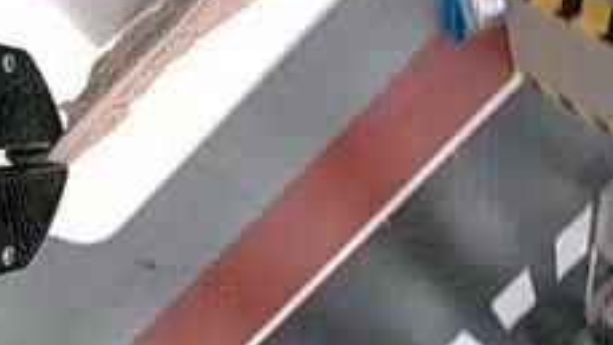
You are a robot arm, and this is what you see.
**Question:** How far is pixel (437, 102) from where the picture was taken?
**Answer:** 271 centimeters

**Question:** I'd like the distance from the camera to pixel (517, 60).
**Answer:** 286 centimeters

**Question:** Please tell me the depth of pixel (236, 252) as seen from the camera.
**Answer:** 243 centimeters

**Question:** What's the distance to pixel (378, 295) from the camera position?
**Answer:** 393 centimeters

